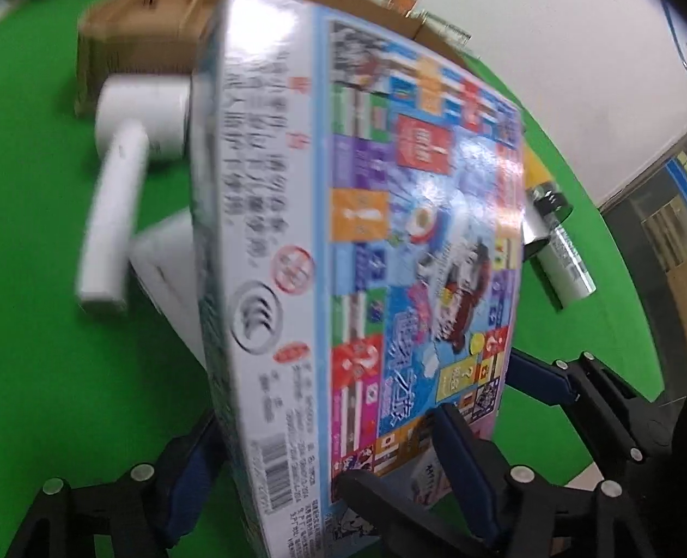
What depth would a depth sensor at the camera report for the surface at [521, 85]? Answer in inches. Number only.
41.5

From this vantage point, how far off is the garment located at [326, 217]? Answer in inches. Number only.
Garment not visible

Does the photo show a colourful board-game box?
Yes

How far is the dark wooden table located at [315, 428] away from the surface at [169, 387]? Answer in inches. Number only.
Not in view

